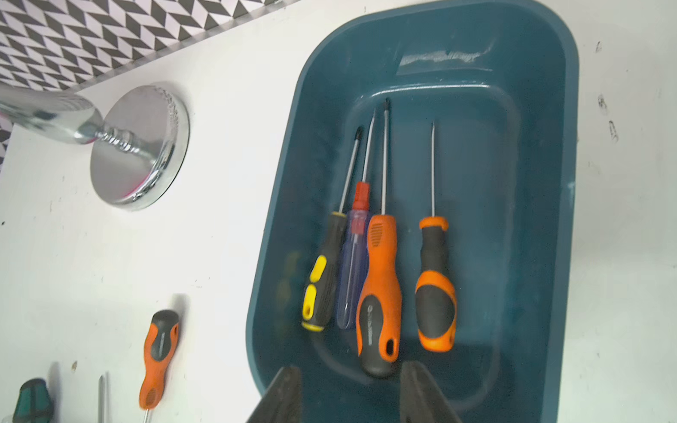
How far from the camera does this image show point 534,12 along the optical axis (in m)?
0.16

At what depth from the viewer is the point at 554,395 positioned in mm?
118

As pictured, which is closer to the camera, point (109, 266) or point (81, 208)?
point (109, 266)

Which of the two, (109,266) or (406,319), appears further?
(109,266)

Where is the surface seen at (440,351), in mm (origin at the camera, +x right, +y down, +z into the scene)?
(60, 77, 175)

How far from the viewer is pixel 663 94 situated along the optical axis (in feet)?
0.62

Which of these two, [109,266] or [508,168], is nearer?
[508,168]

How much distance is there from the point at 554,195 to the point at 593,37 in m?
0.15

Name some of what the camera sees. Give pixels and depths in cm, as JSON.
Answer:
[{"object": "teal storage box", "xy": [559, 164], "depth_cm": 14.3}, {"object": "green-handled screwdriver", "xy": [32, 413], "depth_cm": 29.4}]

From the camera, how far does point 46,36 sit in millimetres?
385

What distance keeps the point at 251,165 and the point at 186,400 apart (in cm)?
21.2

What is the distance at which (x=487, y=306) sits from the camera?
0.622ft

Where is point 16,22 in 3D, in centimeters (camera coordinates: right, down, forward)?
(-43.2, -23.6, 36.4)

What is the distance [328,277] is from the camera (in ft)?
0.69

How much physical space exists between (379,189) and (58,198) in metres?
0.47

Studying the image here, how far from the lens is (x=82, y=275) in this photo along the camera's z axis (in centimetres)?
34.8

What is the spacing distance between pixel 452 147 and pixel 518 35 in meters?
0.07

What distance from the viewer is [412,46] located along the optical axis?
0.21m
